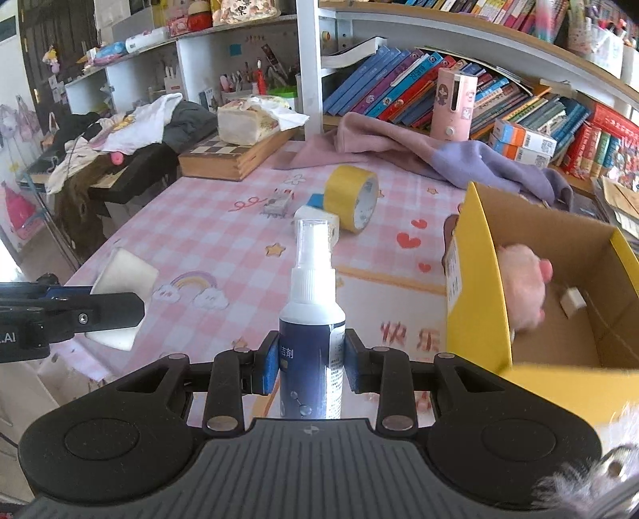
Question: Which lies at the greater depth: the spot at 438,365 or the spot at 104,258?
Answer: The spot at 104,258 is further away.

Question: distance camera the spot at 255,276
Use cm.
Answer: Close to 35.4 centimetres.

Question: The spot at 298,292 from the spot at 104,258, distance, in cm?
Answer: Estimated: 41.8 centimetres.

Question: How far into the scene is the spot at 163,246, counting from the camera, in cm?
Answer: Its depth is about 40.2 centimetres.

Question: Estimate depth: the spot at 298,292. Use cm.
Answer: Close to 12.4 centimetres.

Question: Give me the range from the camera to the spot at 125,105. Use cm.
Answer: Close to 86.8 centimetres.

Question: Compute the norm of the vector from the spot at 314,263 to the spot at 255,276. Use cm.
Answer: Roughly 24.0 centimetres.

Question: If you stretched a string from the spot at 438,365 straight to the spot at 163,246, how long would it be, in cm?
Answer: Approximately 41.3 centimetres.

